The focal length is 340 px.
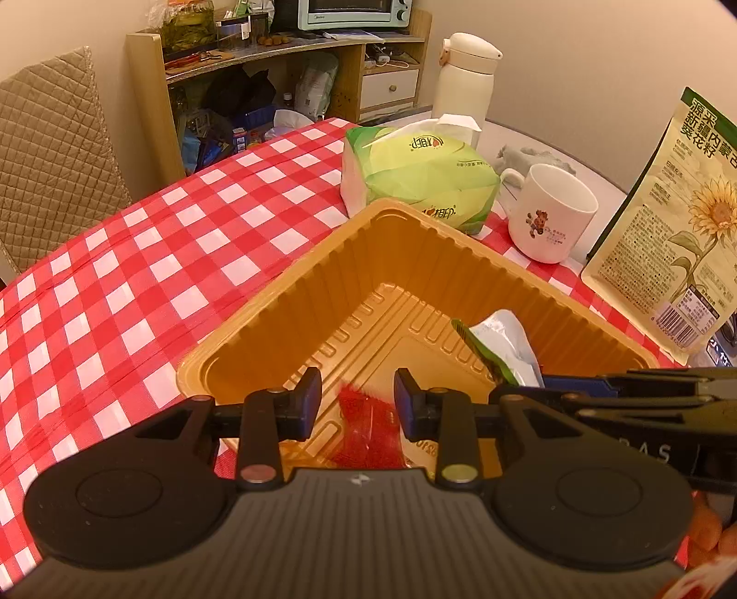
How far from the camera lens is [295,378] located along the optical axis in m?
0.241

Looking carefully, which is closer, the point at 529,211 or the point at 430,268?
the point at 430,268

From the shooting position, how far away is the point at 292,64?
104.0 centimetres

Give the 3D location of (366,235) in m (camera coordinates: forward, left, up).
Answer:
(0.261, -0.006, 0.043)

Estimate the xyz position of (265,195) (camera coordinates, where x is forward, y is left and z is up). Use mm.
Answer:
(370, 106, 109)

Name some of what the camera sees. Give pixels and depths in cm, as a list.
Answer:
- half-hidden red packet (368, 428): 22.2 cm

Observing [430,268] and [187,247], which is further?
[187,247]

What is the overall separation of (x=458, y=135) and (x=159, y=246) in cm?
31.7

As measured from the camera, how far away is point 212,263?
30.2cm

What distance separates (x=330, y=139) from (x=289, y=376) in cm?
36.0

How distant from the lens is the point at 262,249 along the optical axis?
318 mm

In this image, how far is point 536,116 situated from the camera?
2.856 feet

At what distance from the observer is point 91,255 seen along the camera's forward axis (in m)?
0.292

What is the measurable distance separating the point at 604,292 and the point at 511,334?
0.241 metres

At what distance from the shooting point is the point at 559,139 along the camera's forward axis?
0.858 meters

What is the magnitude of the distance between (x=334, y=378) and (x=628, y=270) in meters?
0.327

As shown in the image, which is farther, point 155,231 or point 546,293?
point 155,231

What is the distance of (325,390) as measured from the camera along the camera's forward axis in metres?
0.238
